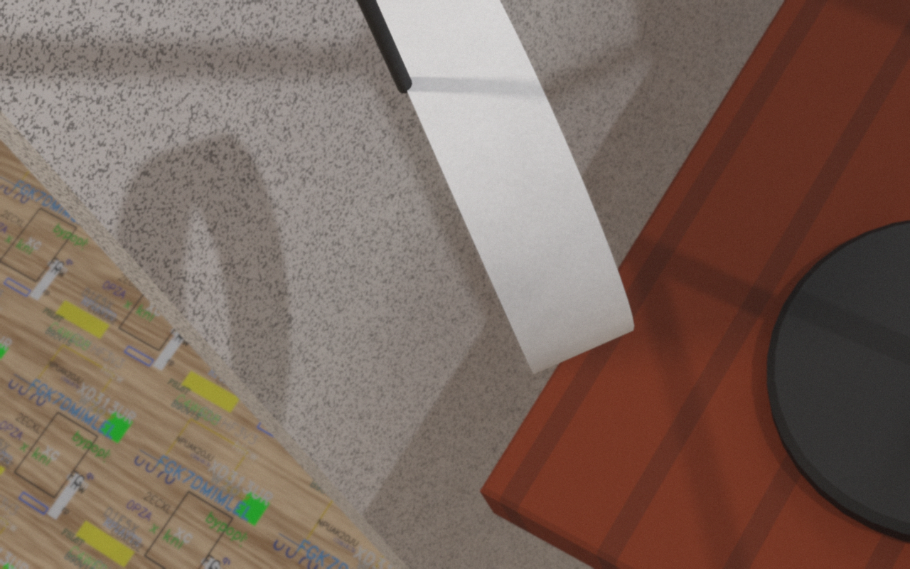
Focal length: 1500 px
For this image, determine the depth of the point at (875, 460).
51 centimeters
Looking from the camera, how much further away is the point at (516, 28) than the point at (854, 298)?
11 centimeters
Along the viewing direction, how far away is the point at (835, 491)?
51 centimeters
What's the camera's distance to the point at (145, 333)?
170 centimeters
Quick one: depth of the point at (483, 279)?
73 centimeters
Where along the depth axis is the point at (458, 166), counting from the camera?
29 centimeters
